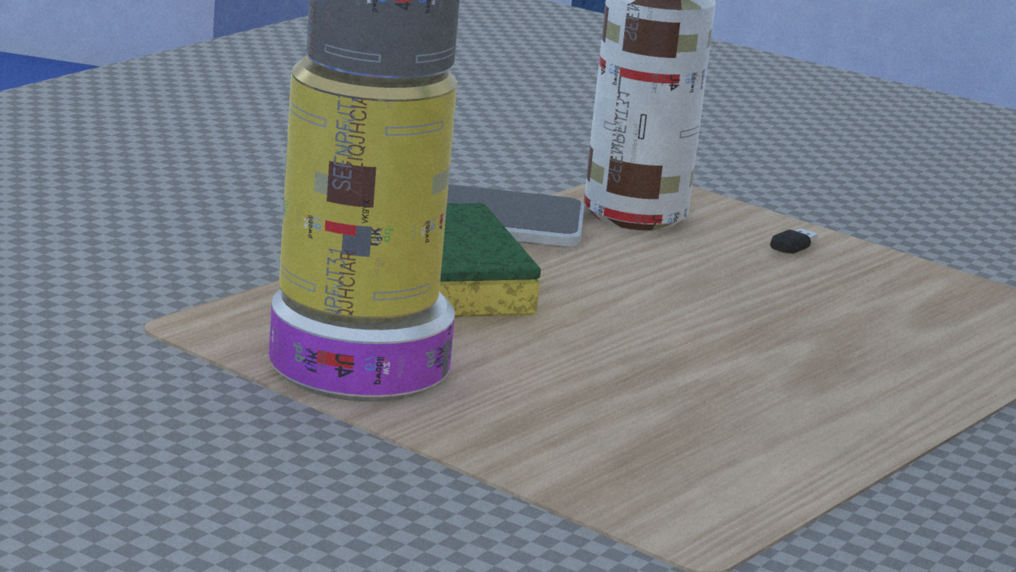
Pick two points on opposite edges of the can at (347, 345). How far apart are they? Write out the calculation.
Physical span: about 8.3 cm
Endpoints: (269, 344), (451, 347)
Apparent span = sqrt((451 - 269)^2 + (347 - 344)^2) = 182 px
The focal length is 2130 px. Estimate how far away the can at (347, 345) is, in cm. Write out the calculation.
Depth = focal length * physical span / apparent span = 2130 * 8.3 / 182 = 97.1 cm
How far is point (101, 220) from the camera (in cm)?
116.4
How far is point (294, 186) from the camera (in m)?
0.951
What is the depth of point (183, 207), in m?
1.196
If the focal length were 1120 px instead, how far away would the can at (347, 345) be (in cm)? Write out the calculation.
Depth = focal length * physical span / apparent span = 1120 * 8.3 / 182 = 51.1 cm
